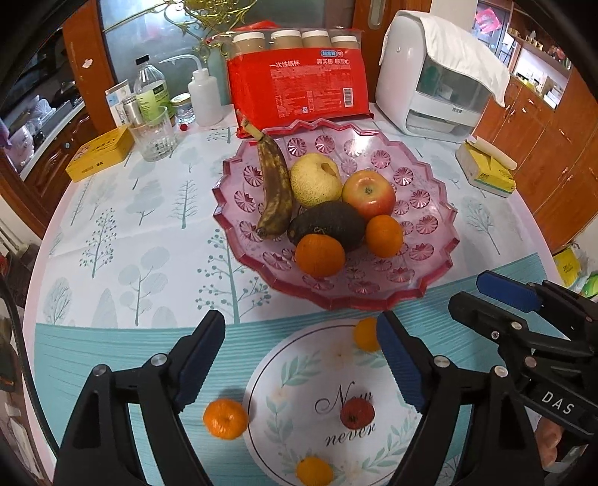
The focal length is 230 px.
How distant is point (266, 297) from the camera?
243mm

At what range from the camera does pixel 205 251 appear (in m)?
0.27

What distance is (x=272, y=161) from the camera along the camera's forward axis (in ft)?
0.83

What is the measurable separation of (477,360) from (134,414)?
421 mm

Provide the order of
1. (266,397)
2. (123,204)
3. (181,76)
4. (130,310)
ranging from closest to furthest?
1. (266,397)
2. (130,310)
3. (123,204)
4. (181,76)

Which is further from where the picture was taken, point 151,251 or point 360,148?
point 360,148

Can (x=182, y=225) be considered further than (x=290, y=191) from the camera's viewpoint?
Yes

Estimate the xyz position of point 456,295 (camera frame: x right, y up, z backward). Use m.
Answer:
(0.098, -0.026, -0.116)

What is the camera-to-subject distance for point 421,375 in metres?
0.07

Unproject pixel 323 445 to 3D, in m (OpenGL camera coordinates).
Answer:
(0.025, -0.188, -0.167)

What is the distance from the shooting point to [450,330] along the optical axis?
0.741ft

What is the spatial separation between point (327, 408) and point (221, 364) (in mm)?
115

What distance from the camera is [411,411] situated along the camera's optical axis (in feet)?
0.59

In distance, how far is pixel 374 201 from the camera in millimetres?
248

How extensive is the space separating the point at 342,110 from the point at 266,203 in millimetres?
302

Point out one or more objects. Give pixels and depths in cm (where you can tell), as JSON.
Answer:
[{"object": "pink glass bowl", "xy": [441, 239]}, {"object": "banana", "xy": [275, 191], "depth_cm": 25.1}, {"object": "mat", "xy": [480, 330], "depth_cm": 9.6}, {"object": "small red fruit", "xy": [357, 413], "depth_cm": 16.3}]

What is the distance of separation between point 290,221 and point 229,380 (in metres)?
0.18

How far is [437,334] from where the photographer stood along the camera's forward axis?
0.736 ft
